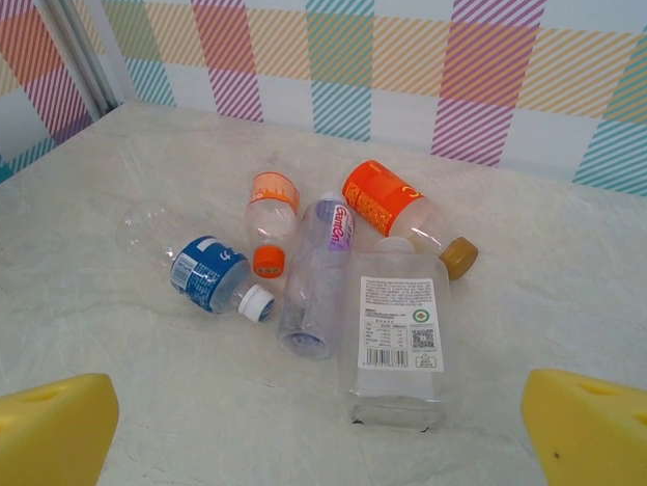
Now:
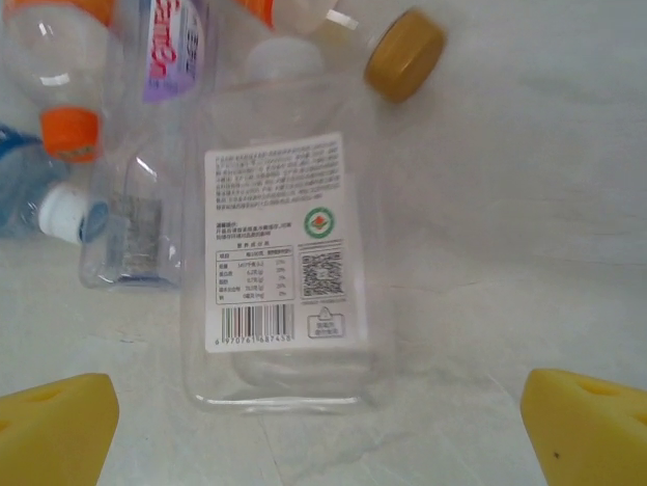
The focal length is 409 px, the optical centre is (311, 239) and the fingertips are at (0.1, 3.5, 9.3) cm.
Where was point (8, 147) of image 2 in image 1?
[239, 260]
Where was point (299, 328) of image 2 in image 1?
[411, 362]
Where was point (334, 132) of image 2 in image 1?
[428, 278]
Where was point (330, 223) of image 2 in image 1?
[427, 316]
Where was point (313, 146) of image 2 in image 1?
[417, 283]
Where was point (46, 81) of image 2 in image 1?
[264, 233]
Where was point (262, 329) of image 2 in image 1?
[390, 360]
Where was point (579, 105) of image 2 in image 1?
[546, 299]
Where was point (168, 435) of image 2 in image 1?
[292, 451]
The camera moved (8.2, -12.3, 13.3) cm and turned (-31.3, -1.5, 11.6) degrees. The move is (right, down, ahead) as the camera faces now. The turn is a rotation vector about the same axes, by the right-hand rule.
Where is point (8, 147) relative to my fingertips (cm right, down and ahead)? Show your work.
Match in image 1: (239, 260)
Lens distortion: small
With the camera's turn undone = (239, 260) rotated by (31.3, 1.5, -11.6) degrees = (224, 36)
Shift in x = 224 - 8 = 216 px
Pixels from centre = 224 - 311 = -87 px
Depth = (focal length * move right - pixels from centre * move ahead) / shift = (409 * 8.2 - (-87) * 13.3) / 216 = (3353.8 - (-1157.1)) / 216 = 4510.9 / 216 = 20.9 cm
Right of the camera ≈ -15.7 cm
Down from the camera ≈ -4.7 cm
From the fingertips = (right, down, depth) - fingertips = (-15.7, -4.7, 20.9) - (0.1, 3.5, 9.3) = (-15.8, -8.2, 11.6) cm
Between the fingers? no
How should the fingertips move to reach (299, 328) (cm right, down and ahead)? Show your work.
Match in image 1: (411, 362)
Lens distortion: small
With the camera's turn undone = (411, 362) rotated by (31.3, 1.5, -11.6) degrees = (423, 110)
Shift in y = 110 - 328 = -218 px
Pixels from centre = 110 - 239 = -129 px
Depth = (focal length * move down - pixels from centre * move ahead) / shift = (409 * (-12.3) - (-129) * 13.3) / (-218) = (-5030.7 - (-1715.7)) / (-218) = -3315 / (-218) = 15.2 cm
Right of the camera = (x - centre x) * depth / focal length = (299 - 311) * 15.2 / 409 = -0.4 cm
Down from the camera = (y - centre y) * depth / focal length = (328 - 239) * 15.2 / 409 = 3.3 cm
From the fingertips = (right, down, depth) - fingertips = (-0.4, 3.3, 15.2) - (0.1, 3.5, 9.3) = (-0.5, -0.2, 5.9) cm
Between the fingers? no
